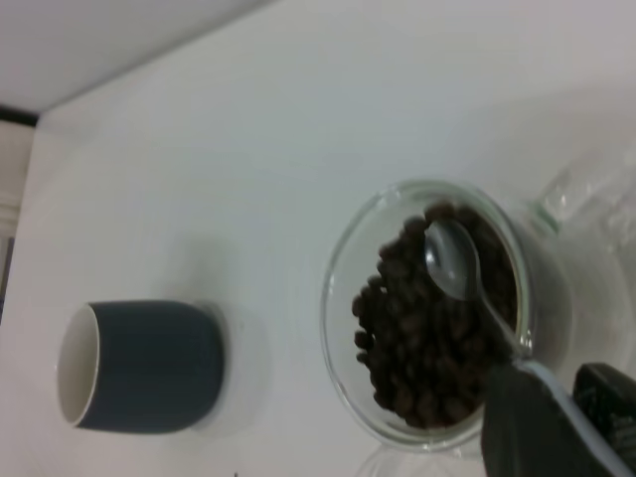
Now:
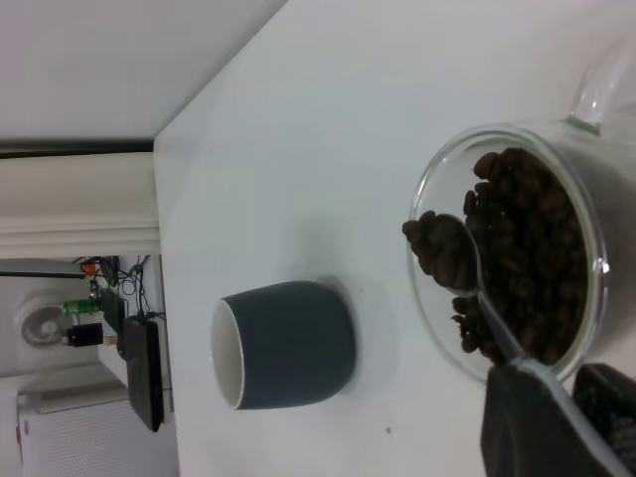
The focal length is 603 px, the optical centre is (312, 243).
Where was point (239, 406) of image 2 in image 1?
[79, 424]
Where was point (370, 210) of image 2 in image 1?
[270, 245]
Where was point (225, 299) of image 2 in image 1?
[91, 305]
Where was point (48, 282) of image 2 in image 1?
out of view
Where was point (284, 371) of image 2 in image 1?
[140, 396]
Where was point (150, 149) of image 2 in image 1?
[33, 124]
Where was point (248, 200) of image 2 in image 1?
[136, 204]
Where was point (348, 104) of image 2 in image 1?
[271, 135]
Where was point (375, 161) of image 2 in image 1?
[287, 198]
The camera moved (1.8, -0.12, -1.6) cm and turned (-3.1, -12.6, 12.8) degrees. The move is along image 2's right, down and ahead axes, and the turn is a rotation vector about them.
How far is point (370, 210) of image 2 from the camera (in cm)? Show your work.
Match in image 1: (270, 245)
Lens distortion: small
Corrected for the turn = (270, 245) rotated by (3.1, 12.6, -12.8) degrees = (400, 207)
Parallax in x = 400 − 370 = 30 px
Pixels from centre = 400 − 312 = 88 px
Depth = (focal length × move right − pixels from centre × move ahead) / parallax = (603 × 1.8 − 88 × (-1.6)) / 30 = (1085.4 − (-140.8)) / 30 = 1226.2 / 30 = 40.9 cm
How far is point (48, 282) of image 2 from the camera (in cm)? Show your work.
Match in image 1: out of view, so can't triangulate
Estimated depth ≈ 277.2 cm
